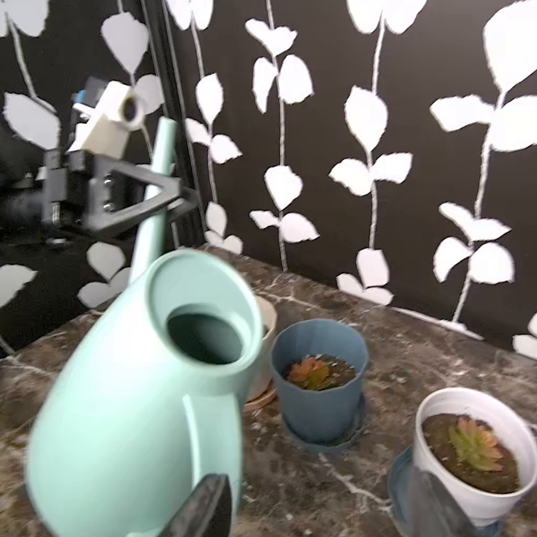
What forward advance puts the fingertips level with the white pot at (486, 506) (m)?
0.167 m.
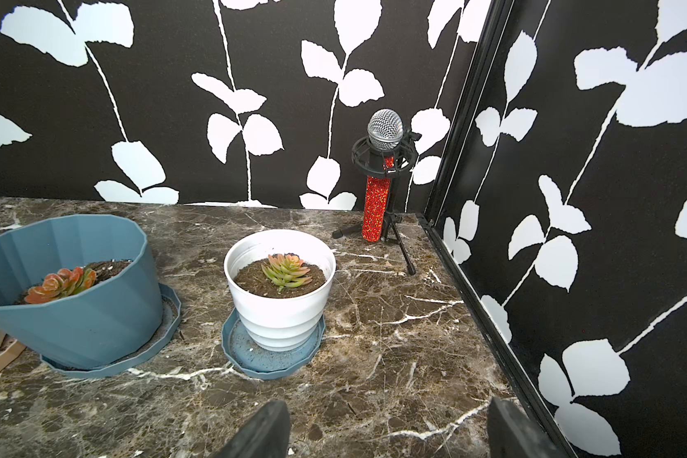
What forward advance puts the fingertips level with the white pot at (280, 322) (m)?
0.190 m.
